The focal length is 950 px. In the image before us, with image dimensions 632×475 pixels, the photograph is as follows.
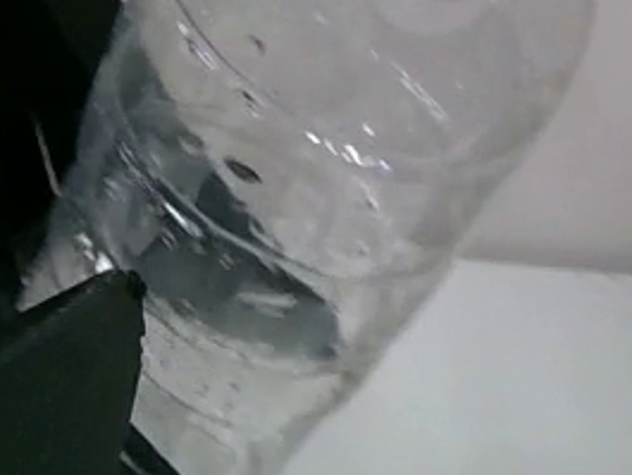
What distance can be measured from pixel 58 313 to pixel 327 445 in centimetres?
60.5

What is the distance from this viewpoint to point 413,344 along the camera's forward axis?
0.81m

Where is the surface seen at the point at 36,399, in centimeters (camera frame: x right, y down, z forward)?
(-3.2, 1.9, 11.8)

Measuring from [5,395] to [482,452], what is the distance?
25.61 inches

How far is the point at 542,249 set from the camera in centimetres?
92.7

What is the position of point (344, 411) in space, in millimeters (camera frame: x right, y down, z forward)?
(24, 133, 741)

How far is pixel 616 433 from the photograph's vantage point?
75.1 centimetres

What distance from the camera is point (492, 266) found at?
901 millimetres

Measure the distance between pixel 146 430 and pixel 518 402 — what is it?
626mm

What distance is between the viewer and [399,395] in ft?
2.50

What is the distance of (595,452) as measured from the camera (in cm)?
73.3

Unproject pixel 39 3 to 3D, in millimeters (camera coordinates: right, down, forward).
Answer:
(-58, -50, 207)

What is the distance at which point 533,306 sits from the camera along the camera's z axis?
2.819ft

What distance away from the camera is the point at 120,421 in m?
0.15

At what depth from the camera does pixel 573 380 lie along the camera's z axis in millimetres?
793
